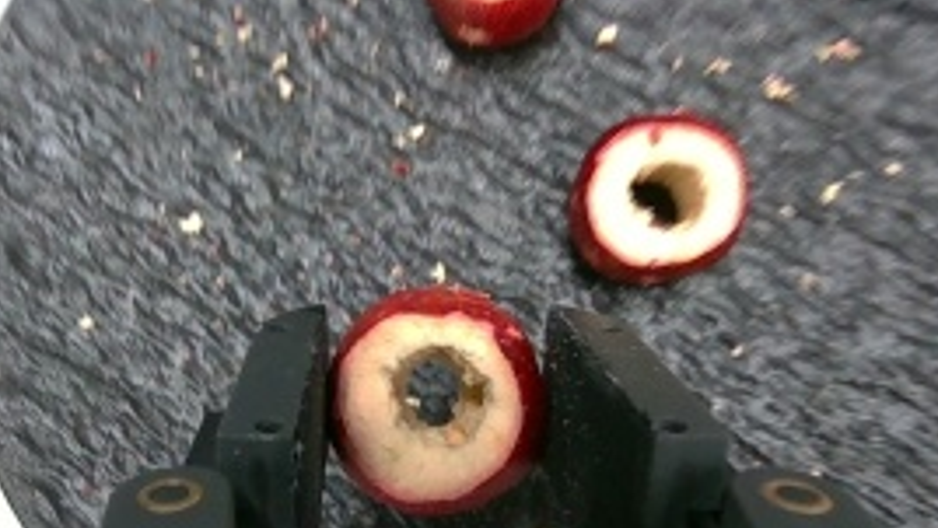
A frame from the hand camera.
(1) Estimate the distance between the camera and the dark round plate.
a: 16.0 centimeters b: 5.0 centimeters c: 8.9 centimeters
Solution: a
(2) Am I right that the red cored fruit at 463,354 is wider than 1 centimeter?
a: Yes b: No
Solution: a
(3) camera to the red cored fruit at 463,354 distance pls
a: 13.7 centimeters b: 22.3 centimeters c: 8.4 centimeters
Solution: c
